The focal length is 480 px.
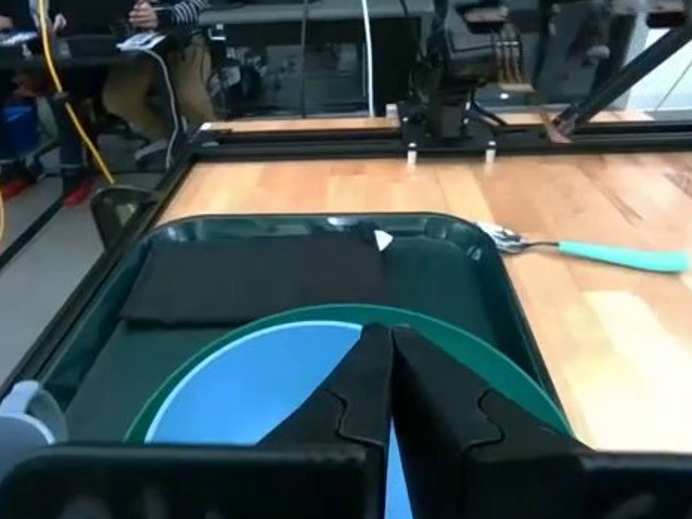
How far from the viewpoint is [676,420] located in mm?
323

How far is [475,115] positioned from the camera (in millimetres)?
694

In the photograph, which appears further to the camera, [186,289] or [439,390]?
[186,289]

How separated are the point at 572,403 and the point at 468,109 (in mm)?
453

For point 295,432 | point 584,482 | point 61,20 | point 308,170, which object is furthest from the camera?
point 61,20

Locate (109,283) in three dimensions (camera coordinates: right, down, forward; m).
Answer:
(-0.213, 0.021, 0.424)

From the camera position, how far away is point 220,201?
1.962ft

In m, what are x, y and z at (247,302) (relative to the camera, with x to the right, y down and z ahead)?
(-0.086, 0.038, 0.416)

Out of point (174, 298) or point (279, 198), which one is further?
point (279, 198)

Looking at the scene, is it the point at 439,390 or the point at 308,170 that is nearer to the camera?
the point at 439,390

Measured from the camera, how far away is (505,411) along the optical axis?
0.067 meters

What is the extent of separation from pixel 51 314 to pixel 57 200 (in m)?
0.971

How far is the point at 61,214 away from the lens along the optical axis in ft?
7.460

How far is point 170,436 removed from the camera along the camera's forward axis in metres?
0.230

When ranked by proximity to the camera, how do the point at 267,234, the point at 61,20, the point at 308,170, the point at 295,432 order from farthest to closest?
the point at 61,20 → the point at 308,170 → the point at 267,234 → the point at 295,432

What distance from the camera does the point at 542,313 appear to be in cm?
41.3

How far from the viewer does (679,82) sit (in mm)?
2548

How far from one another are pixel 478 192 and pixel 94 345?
451 millimetres

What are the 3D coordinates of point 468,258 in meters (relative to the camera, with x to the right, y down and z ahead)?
(0.118, -0.001, 0.474)

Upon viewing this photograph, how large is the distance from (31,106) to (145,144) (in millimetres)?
652

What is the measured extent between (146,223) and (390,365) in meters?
0.502

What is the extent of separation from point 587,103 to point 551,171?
0.351ft

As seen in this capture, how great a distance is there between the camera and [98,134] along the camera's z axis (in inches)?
100.86
